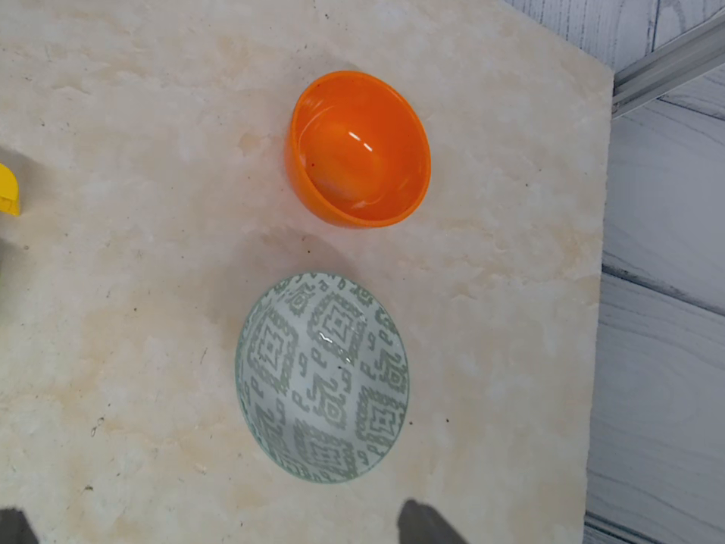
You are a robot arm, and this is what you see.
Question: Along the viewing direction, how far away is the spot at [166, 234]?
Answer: 13.0 in.

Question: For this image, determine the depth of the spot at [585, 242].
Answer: 21.2 in.

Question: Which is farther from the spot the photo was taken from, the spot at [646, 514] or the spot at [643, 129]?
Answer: The spot at [643, 129].

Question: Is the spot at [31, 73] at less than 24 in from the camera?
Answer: Yes.

